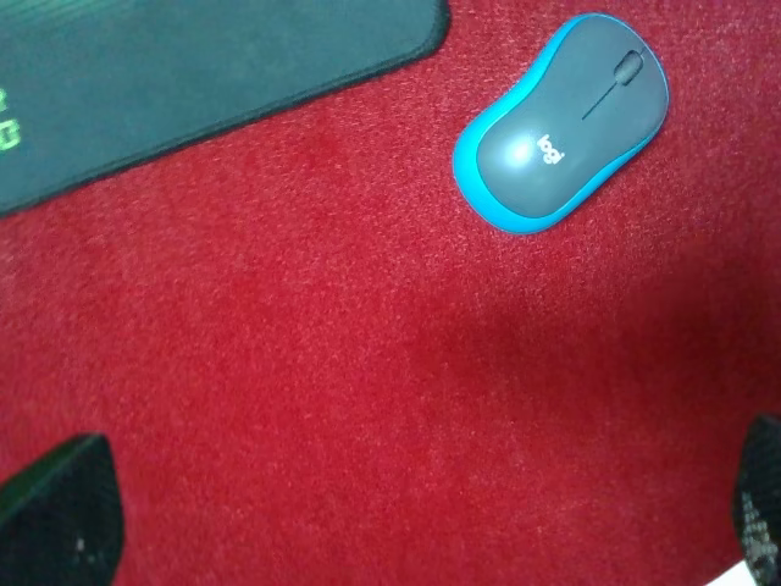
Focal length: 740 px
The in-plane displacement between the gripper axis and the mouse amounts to 7cm to the right and 3cm up.
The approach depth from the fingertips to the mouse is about 18cm.
